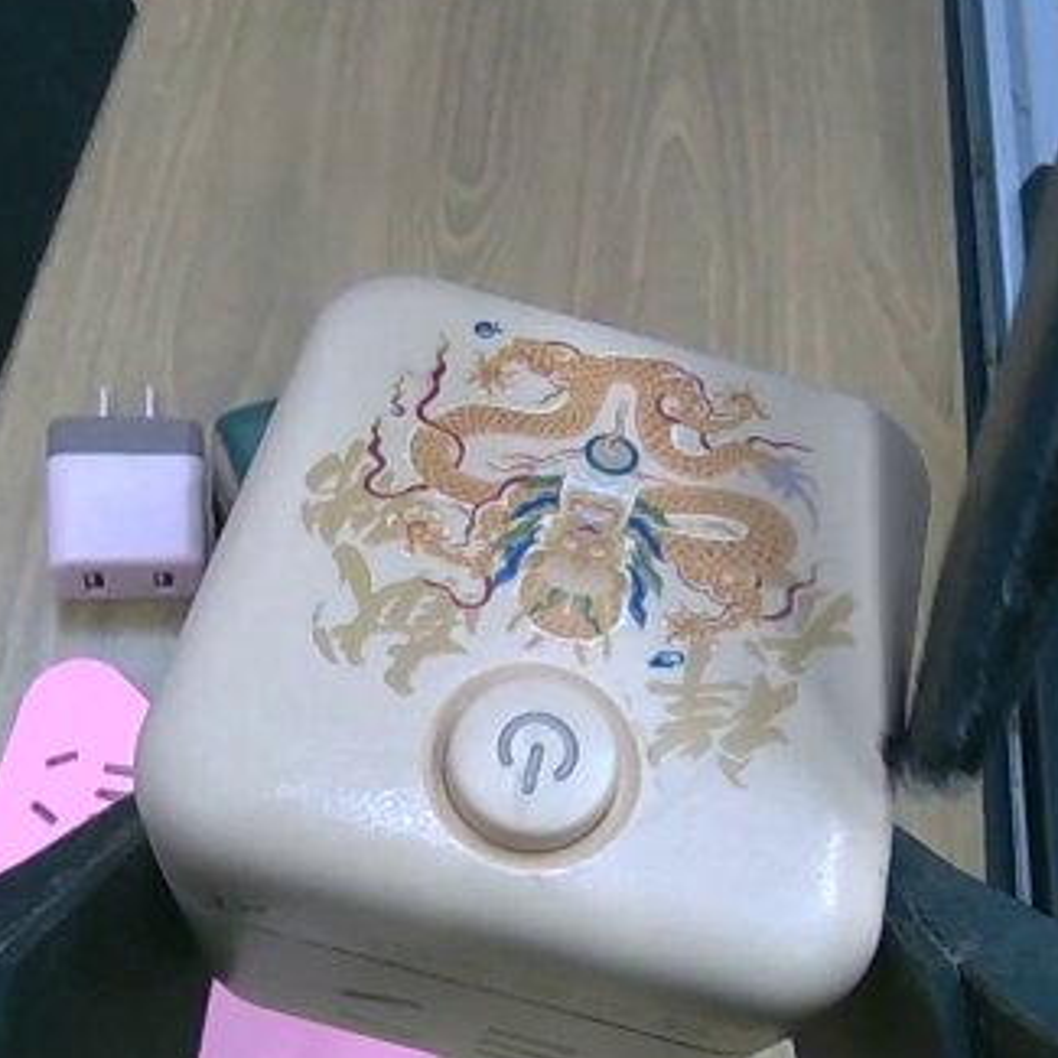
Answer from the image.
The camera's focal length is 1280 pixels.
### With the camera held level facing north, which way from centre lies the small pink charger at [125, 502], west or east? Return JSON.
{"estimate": "west"}

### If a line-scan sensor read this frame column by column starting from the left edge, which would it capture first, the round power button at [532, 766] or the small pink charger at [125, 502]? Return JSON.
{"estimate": "the small pink charger"}

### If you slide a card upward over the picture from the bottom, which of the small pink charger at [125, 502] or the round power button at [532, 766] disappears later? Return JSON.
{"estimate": "the small pink charger"}

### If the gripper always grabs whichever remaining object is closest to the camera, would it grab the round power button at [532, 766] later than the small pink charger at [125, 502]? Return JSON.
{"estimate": "no"}

